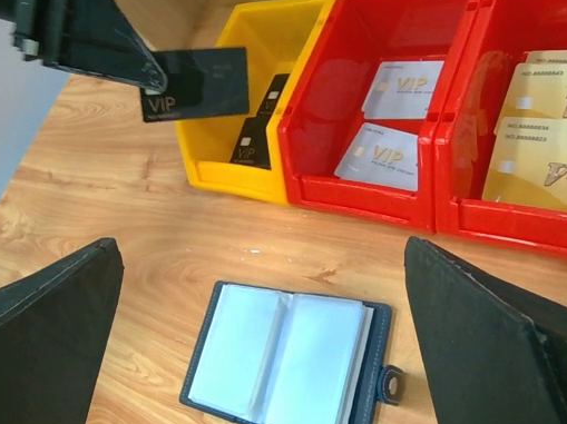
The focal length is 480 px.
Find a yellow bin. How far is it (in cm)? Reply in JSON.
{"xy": [274, 26], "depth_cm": 46.2}
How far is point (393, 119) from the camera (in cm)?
39.8
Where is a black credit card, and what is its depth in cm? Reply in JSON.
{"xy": [251, 150], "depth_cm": 46.5}
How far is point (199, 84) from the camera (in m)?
0.376
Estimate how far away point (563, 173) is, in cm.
29.5
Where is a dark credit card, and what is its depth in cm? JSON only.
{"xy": [208, 89], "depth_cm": 37.9}
